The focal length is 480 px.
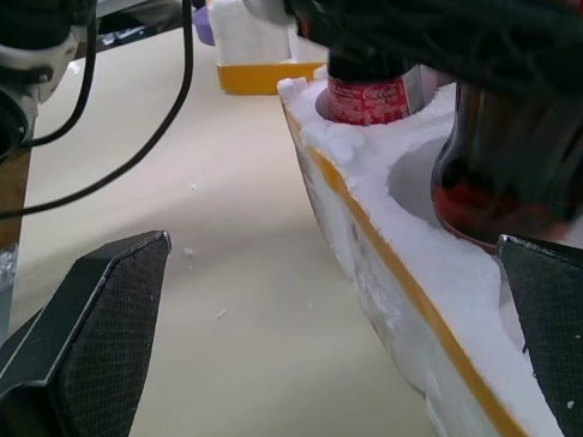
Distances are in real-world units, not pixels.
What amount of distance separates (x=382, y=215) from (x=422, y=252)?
27 millimetres

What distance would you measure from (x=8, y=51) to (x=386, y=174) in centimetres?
19.5

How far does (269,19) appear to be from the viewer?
0.487 feet

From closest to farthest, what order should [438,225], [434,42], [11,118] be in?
[434,42] < [438,225] < [11,118]

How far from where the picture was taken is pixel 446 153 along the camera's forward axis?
18.2cm

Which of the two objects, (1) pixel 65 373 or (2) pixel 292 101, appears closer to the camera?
(1) pixel 65 373

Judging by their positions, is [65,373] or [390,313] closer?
[65,373]

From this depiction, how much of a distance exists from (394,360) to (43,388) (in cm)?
21.5

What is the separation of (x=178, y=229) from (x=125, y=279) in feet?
0.996

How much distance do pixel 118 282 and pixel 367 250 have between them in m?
0.154

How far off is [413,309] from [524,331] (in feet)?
0.278

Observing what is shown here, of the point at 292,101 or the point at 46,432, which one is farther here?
the point at 292,101

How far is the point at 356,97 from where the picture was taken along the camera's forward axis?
0.248m

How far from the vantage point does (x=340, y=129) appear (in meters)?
0.231

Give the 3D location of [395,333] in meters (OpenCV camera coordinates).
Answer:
(0.048, 0.053, 0.224)

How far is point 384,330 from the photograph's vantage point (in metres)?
0.241

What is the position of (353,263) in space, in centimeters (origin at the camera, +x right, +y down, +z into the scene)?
(3.3, 2.4, 26.0)

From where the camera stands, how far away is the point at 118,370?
0.070 m

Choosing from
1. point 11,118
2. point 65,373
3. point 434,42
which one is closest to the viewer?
point 65,373

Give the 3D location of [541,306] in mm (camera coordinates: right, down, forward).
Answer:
(45, 16, 88)

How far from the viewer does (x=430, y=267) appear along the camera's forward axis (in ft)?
0.535

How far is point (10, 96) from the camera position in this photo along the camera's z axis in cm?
24.4

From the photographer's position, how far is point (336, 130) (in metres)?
0.231
